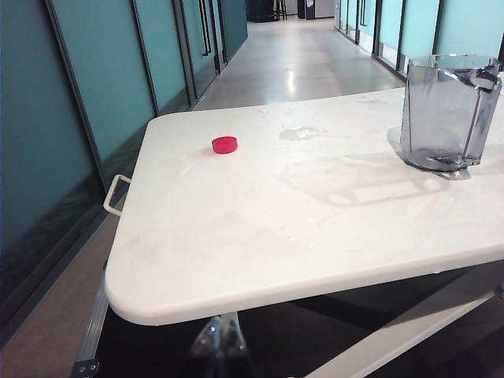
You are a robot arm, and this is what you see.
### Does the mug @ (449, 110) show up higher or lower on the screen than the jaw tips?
In the image, the mug @ (449, 110) appears higher than the jaw tips.

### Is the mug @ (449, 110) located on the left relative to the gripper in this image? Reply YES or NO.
NO

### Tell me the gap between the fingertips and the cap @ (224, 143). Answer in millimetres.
It measures 375 millimeters.

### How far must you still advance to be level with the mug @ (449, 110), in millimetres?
The mug @ (449, 110): 251 millimeters.

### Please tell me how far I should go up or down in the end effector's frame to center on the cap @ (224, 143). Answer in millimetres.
It's 90 millimeters down.

